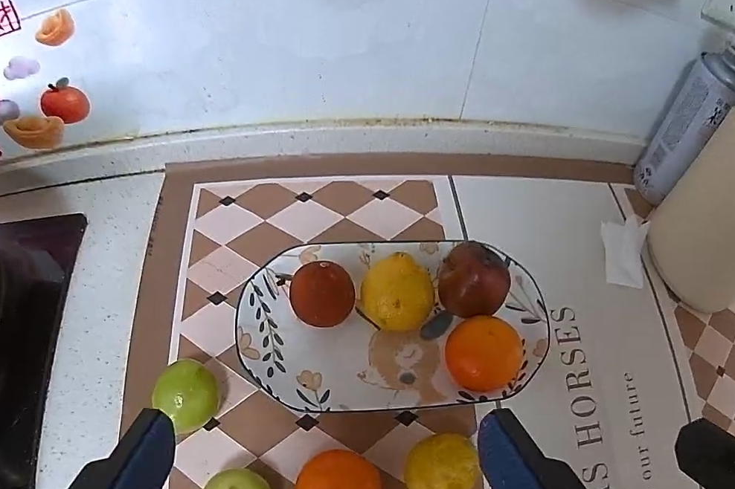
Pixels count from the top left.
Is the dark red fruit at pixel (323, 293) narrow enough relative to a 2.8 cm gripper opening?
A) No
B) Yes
A
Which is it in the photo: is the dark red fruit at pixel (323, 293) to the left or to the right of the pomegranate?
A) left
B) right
A
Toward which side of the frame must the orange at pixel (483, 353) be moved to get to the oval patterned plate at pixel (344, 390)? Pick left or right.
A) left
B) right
A
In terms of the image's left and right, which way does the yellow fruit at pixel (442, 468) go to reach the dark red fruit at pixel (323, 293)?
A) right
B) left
B
